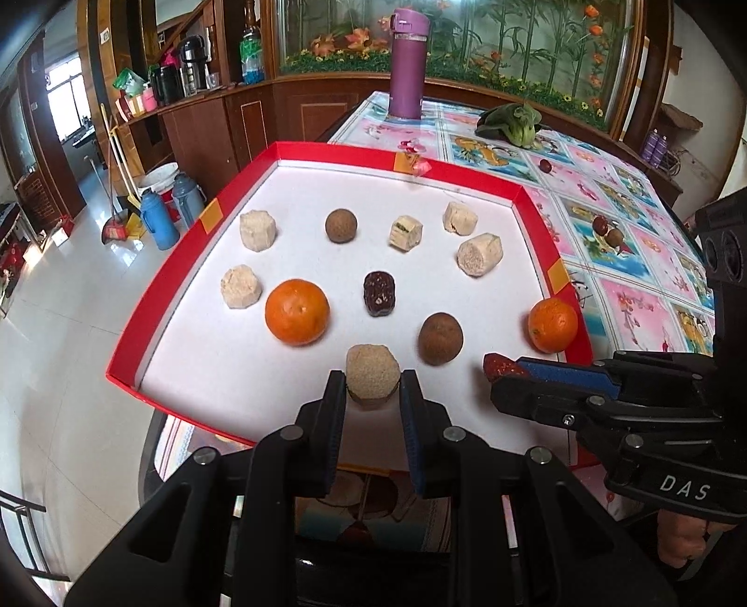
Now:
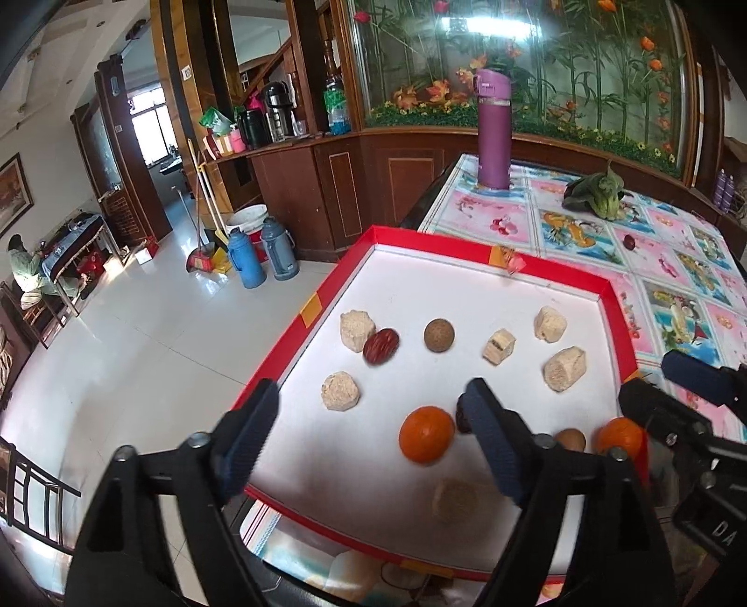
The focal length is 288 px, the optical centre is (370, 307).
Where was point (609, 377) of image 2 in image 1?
[530, 270]
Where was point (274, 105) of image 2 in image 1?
[189, 60]
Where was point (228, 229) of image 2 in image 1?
[139, 192]
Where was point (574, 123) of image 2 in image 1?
[498, 72]
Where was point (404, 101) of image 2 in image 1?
[321, 48]
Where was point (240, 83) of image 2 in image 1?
[156, 43]
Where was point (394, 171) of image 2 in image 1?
[306, 117]
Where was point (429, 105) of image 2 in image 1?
[347, 52]
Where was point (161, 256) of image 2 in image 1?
[77, 234]
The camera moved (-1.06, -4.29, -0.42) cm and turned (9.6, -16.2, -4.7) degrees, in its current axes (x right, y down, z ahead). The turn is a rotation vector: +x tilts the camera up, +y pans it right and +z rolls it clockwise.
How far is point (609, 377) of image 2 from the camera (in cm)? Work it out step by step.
In image 1: (530, 270)
Lens distortion: too large to triangulate
Estimated depth ≈ 16.6 cm
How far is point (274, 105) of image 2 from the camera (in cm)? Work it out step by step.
In image 1: (189, 60)
Lens distortion: too large to triangulate
Estimated depth ≈ 129.4 cm
